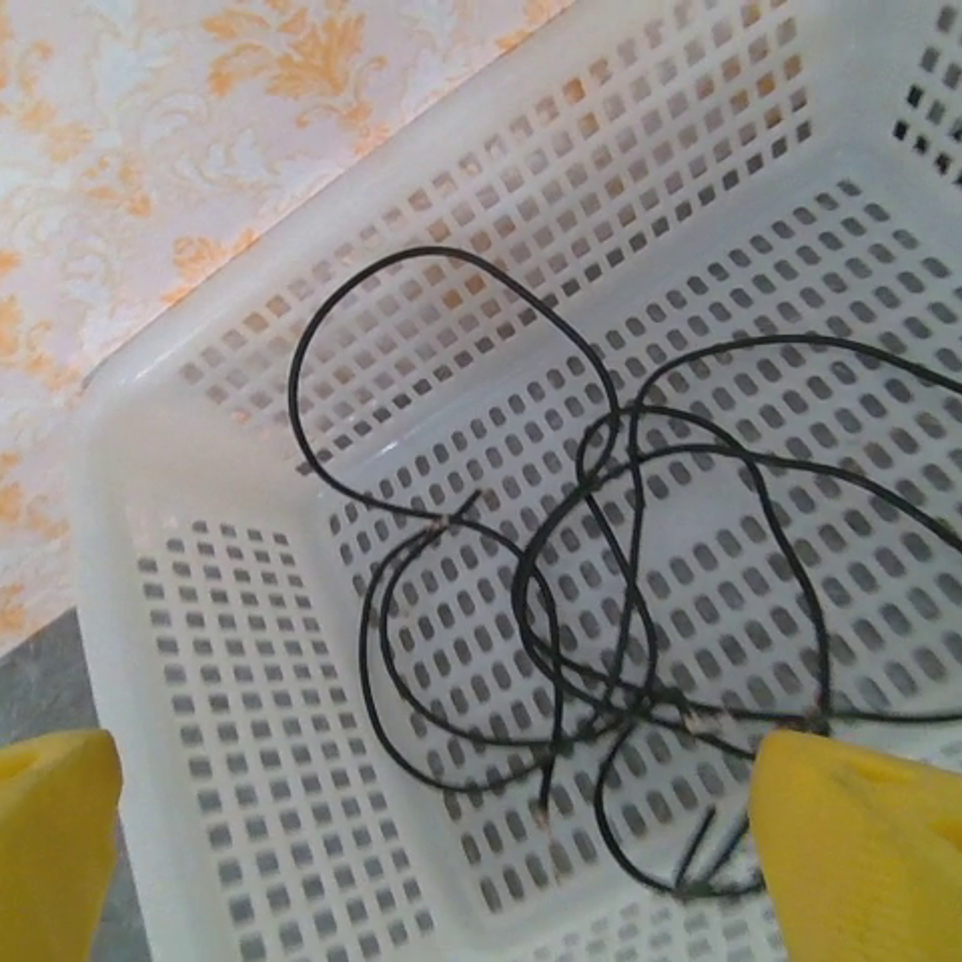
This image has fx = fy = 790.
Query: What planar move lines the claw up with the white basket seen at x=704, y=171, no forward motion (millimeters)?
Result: You point straight at the white basket after moving 104 millimeters to the right and 46 millimeters up.
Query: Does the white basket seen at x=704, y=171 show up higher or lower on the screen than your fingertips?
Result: The white basket seen at x=704, y=171 is higher in the photo.
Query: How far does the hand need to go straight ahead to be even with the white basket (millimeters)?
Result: The gripper's remaining advance to be level with the white basket is 254 millimeters.
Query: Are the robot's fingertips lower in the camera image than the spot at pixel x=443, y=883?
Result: No.
